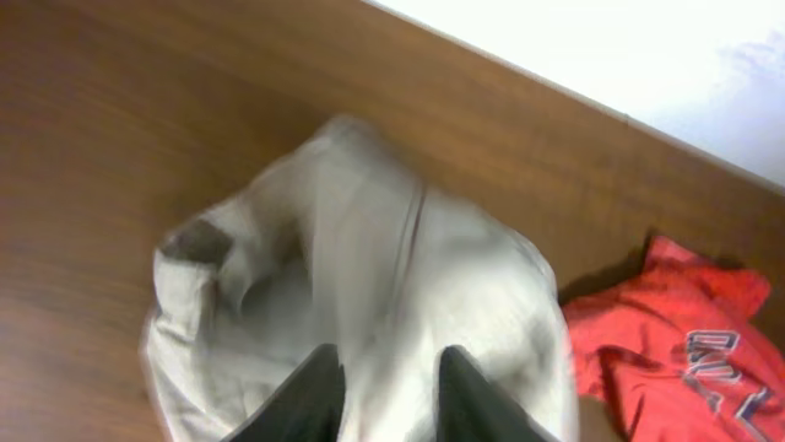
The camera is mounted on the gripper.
**camera to the red T-shirt at (680, 366) distance pls**
about 40.6 cm

**How far is the red T-shirt at (680, 366) displaced sideways from the gripper fingers?**
right by 29.9 cm

**For the tool to point directly at the red T-shirt at (680, 366), does it move up or down in the camera picture?**
down

